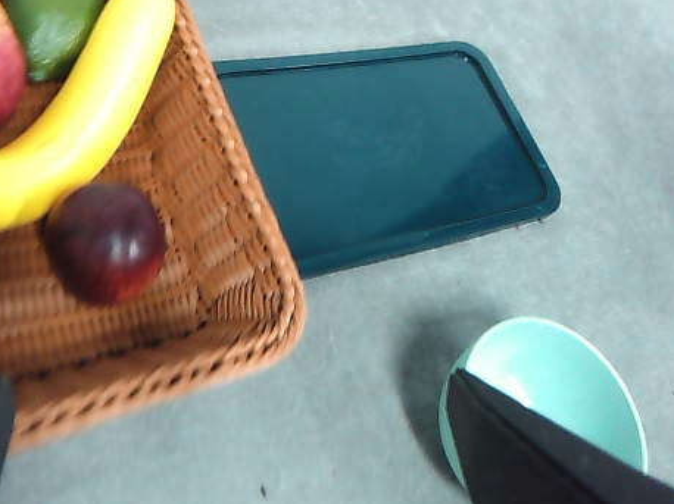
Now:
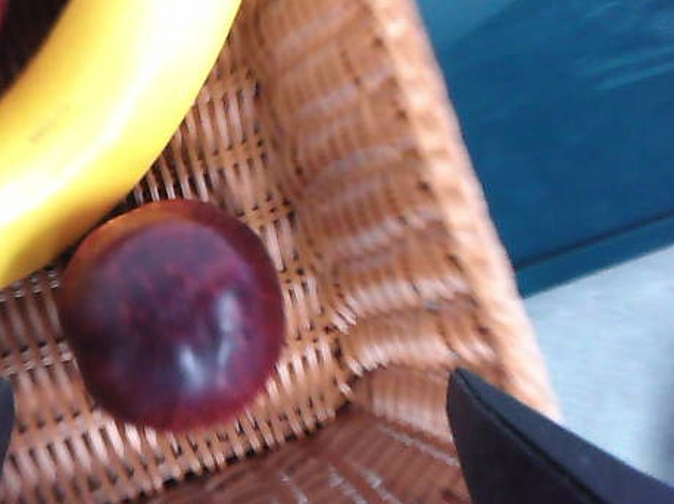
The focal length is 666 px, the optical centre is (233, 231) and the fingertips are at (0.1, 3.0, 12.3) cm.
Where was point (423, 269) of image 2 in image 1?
[238, 227]
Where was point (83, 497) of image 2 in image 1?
[48, 360]
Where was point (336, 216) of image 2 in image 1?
[195, 213]
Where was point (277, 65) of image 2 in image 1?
[163, 139]
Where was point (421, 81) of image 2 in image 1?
[231, 135]
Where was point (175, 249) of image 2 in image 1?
[109, 190]
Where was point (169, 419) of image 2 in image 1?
[101, 274]
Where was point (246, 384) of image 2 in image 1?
[145, 259]
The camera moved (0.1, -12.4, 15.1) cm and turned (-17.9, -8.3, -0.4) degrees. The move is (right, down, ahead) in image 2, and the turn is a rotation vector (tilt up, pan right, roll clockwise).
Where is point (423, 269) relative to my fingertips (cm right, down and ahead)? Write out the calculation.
Same point in image 1: (238, 227)
Lens distortion: small
With the camera's turn undone = (238, 227) rotated by (17.9, 8.3, 0.4) degrees = (340, 10)
Parallax in y = 10 − 269 = -259 px
Pixels from centre = 10 − 231 = -221 px
Depth = (focal length × move down − pixels from centre × move ahead) ÷ parallax = (666 × (-12.4) − (-221) × 15.1) ÷ (-259) = (-8258.4 − (-3337.1)) ÷ (-259) = -4921.3 ÷ (-259) = 19.0 cm
Right of the camera = (x − centre x) × depth ÷ focal length = (423 − 233) × 19.0 ÷ 666 = 5.4 cm
Down from the camera = (y − centre y) × depth ÷ focal length = (269 − 231) × 19.0 ÷ 666 = 1.1 cm
From the fingertips = (right, down, depth) − fingertips = (5.4, 1.1, 19.0) − (0.1, 3.0, 12.3) = (5.3, -1.9, 6.7) cm
If I closed now, would that point be between the fingertips? no
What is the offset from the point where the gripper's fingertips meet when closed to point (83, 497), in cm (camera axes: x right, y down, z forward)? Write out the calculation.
Same point in image 1: (48, 360)
Lens distortion: small
With the camera's turn undone = (48, 360) rotated by (17.9, 8.3, 0.4) degrees = (151, 148)
Parallax in y = 148 − 497 = -349 px
Pixels from centre = 148 − 231 = -83 px
Depth = (focal length × move down − pixels from centre × move ahead) ÷ parallax = (666 × (-12.4) − (-83) × 15.1) ÷ (-349) = (-8258.4 − (-1253.3)) ÷ (-349) = -7005.1 ÷ (-349) = 20.1 cm
Right of the camera = (x − centre x) × depth ÷ focal length = (83 − 233) × 20.1 ÷ 666 = -4.5 cm
Down from the camera = (y − centre y) × depth ÷ focal length = (497 − 231) × 20.1 ÷ 666 = 8.0 cm
From the fingertips = (right, down, depth) − fingertips = (-4.5, 8.0, 20.1) − (0.1, 3.0, 12.3) = (-4.6, 5.0, 7.8) cm
If I closed now, would that point be between the fingertips? no
